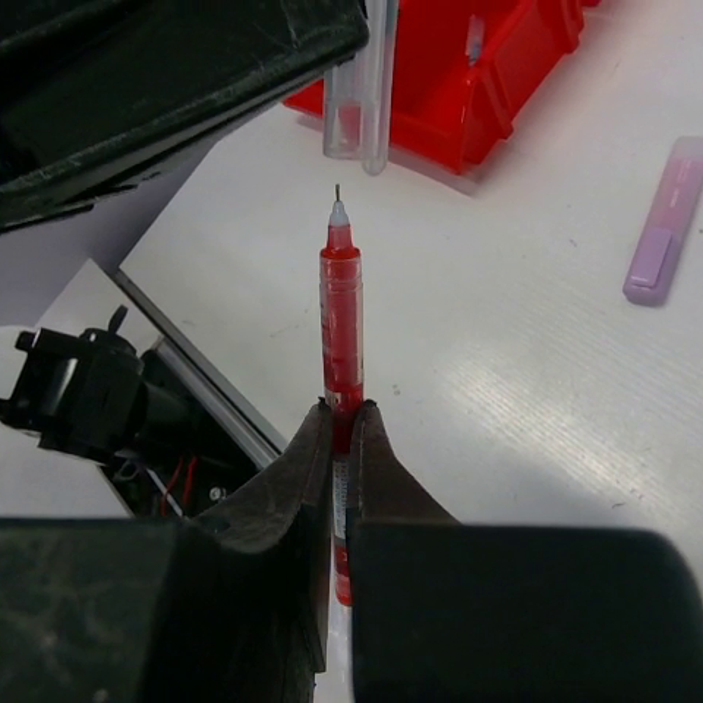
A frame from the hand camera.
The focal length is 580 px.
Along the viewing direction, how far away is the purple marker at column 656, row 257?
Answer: 34.7 centimeters
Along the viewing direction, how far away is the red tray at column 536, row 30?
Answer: 41.4 centimeters
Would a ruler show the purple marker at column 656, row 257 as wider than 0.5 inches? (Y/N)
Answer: Y
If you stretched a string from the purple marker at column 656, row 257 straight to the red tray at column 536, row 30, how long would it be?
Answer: 19.5 centimeters
